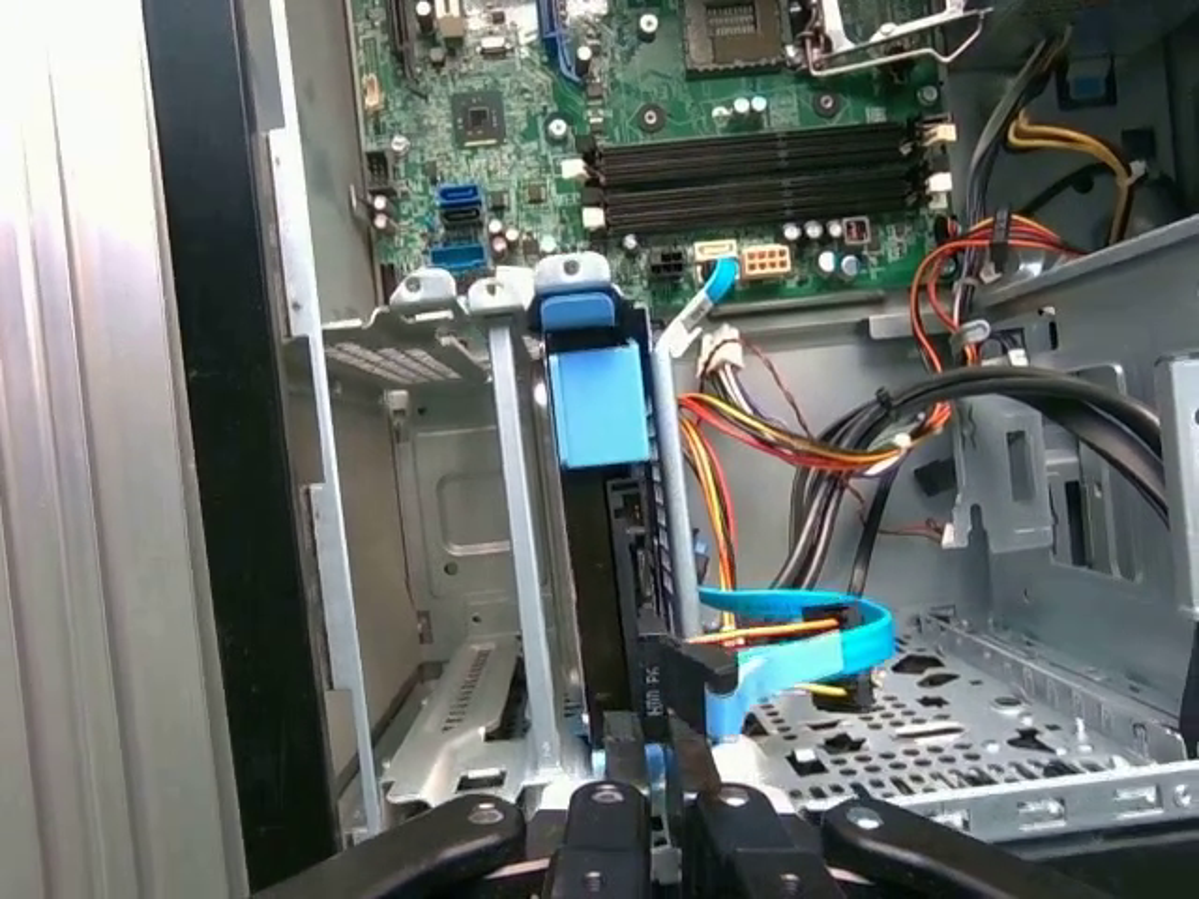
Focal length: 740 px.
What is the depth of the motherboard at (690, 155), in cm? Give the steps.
Actual size ≈ 23.0 cm
Edges: (366, 155), (930, 155)
Apparent size = 930 − 366 = 564 px
Distance from the camera = focal length × actual size / apparent size = 740 × 23.0 / 564 = 30.2 cm
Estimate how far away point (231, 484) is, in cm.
15.2
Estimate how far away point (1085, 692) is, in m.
0.213
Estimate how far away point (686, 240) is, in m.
0.311
